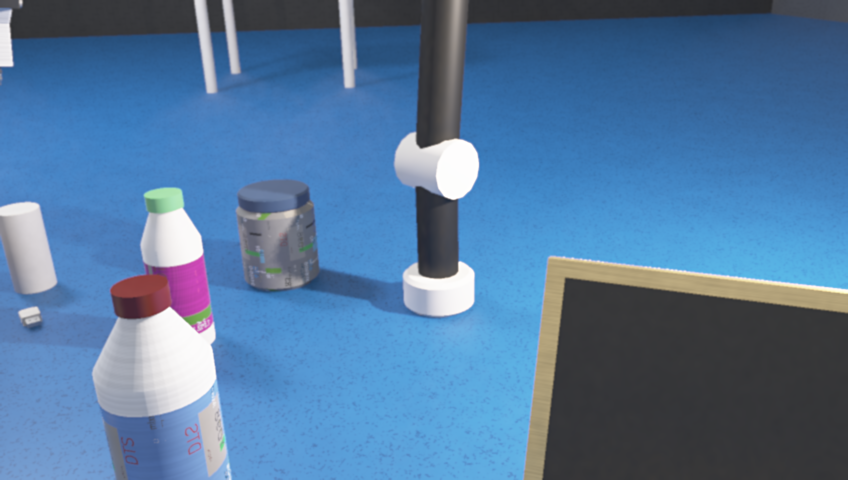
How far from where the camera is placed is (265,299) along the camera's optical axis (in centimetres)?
72.7

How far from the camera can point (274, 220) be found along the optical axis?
71.0 centimetres

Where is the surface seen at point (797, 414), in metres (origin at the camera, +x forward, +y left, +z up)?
(0.300, -0.158, -0.074)

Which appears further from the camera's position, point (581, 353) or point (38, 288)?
point (38, 288)

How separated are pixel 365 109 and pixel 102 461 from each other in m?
1.27

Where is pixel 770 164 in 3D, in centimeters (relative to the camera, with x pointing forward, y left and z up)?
(114.3, -55.7, 12.1)

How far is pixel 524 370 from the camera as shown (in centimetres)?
58.8

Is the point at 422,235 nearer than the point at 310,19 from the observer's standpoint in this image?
Yes

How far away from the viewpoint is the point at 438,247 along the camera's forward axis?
665 millimetres

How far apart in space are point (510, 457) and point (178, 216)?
33.5 cm

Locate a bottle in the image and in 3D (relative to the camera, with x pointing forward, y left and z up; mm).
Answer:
(178, 258), at (599, 207, -16)

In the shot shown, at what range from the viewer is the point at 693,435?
0.31m

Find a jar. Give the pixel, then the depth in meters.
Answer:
(277, 234), 0.715 meters

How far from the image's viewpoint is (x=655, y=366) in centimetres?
32.0

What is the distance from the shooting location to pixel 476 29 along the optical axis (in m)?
3.59

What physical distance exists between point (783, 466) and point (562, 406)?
0.10 metres

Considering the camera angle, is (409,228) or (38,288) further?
(409,228)

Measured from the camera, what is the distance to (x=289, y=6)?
3.83 meters

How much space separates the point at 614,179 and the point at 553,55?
1.55 metres
